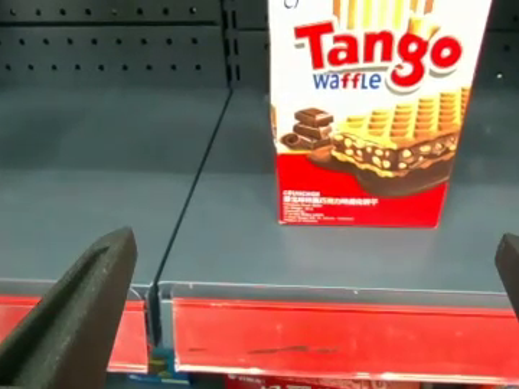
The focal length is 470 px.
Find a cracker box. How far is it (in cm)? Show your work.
Pixel: (372, 58)
Edge pixels: (271, 113), (466, 113)
Size in the image = 466 - 271 = 195 px
Real size ≈ 10.2 cm
Depth = focal length * real size / size in the image = 470 * 10.2 / 195 = 24.6 cm
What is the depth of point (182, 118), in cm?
42.6
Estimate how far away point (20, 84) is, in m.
0.503
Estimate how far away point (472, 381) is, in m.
0.250
